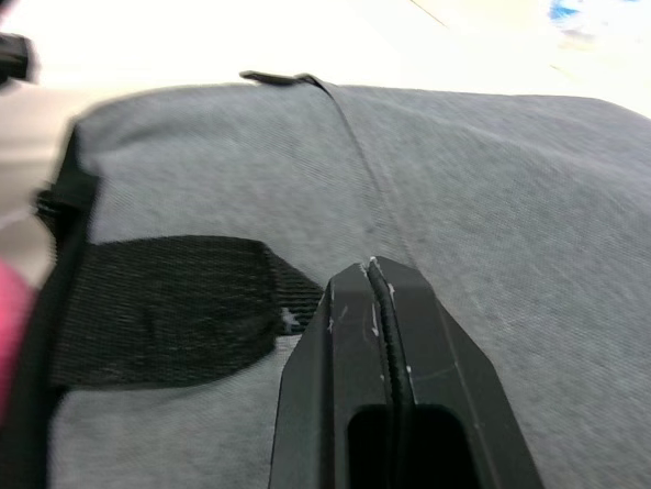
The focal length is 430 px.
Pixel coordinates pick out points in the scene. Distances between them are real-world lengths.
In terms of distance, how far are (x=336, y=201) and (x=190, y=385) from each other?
0.206ft

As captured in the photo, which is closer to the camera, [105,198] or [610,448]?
[610,448]

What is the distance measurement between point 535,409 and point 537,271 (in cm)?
3.8

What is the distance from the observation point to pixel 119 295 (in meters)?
0.108

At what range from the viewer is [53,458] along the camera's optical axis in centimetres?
8.7

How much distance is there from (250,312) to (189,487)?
3.9cm

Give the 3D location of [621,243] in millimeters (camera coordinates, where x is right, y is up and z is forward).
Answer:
(81, 0, 116)

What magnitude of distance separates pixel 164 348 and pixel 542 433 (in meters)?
0.082

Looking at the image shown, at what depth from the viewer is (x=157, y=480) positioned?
3.26 inches

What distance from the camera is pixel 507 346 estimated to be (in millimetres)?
91

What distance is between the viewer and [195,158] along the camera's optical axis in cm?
14.5

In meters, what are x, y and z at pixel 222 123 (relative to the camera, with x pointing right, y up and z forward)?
(-0.038, 0.044, 0.158)

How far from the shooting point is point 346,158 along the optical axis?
13.8 cm

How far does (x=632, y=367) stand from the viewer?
3.54 inches

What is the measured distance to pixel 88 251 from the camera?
11.8cm

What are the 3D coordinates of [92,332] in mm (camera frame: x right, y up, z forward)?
(-56, -21, 103)

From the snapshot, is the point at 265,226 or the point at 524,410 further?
the point at 265,226

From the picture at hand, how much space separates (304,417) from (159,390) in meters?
0.051

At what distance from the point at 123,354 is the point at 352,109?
10.9 centimetres

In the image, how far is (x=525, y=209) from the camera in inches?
4.74
